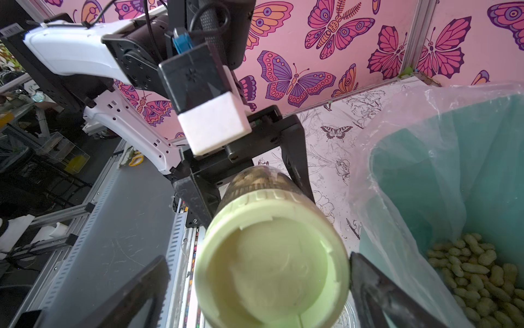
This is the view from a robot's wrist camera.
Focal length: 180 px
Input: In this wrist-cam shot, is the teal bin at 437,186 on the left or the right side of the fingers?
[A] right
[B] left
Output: A
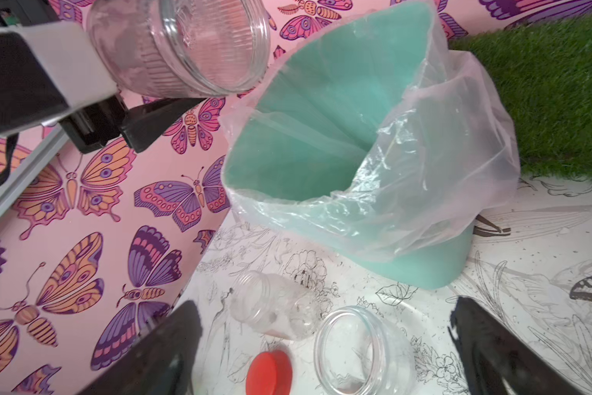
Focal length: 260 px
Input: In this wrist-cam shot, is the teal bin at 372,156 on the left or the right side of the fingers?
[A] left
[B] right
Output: B
